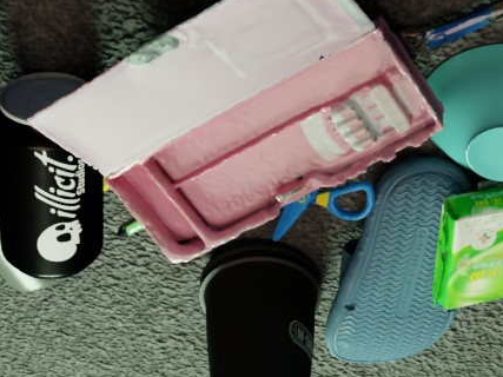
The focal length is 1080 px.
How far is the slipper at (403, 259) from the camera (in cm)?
86.5
